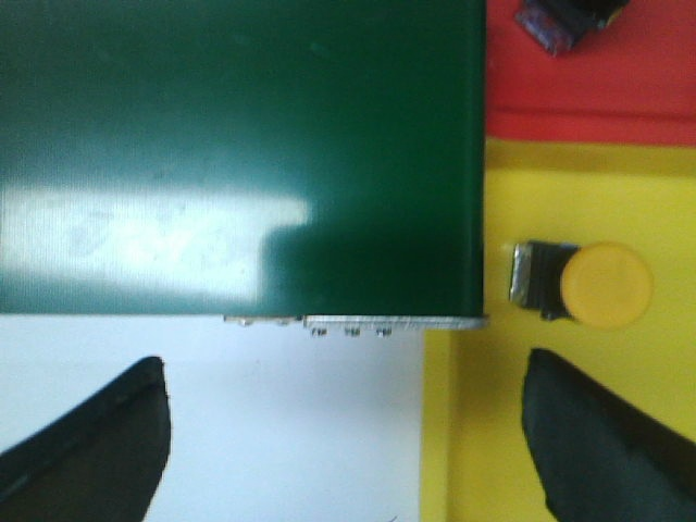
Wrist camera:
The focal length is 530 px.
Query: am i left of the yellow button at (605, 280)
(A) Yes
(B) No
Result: (A) Yes
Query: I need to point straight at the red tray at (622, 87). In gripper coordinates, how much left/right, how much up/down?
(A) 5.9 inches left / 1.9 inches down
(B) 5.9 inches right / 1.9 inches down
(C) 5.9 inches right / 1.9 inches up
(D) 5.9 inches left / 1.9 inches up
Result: (C) 5.9 inches right / 1.9 inches up
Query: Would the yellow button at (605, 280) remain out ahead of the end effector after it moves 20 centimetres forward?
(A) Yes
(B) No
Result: (B) No
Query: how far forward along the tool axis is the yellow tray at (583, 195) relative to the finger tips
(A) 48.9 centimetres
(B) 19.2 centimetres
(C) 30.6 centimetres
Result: (B) 19.2 centimetres
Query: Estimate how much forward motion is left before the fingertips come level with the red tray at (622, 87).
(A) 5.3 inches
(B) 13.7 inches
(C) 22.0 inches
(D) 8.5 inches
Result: (D) 8.5 inches
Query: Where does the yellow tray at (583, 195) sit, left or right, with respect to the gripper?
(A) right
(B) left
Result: (A) right
